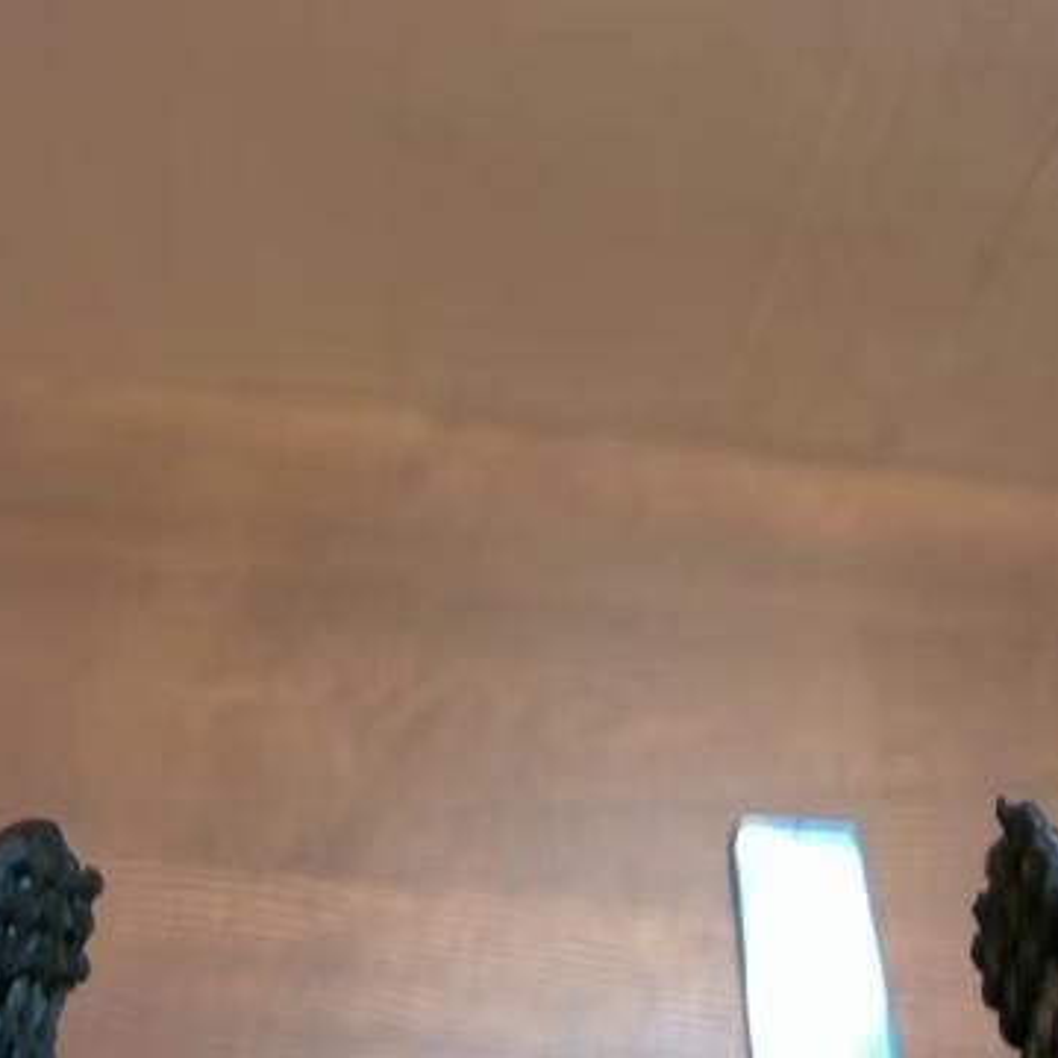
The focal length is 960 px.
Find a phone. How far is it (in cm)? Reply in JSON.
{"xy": [803, 891], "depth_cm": 54.6}
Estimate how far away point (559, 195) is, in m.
0.619
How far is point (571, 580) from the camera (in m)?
0.673
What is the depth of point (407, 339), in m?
0.716
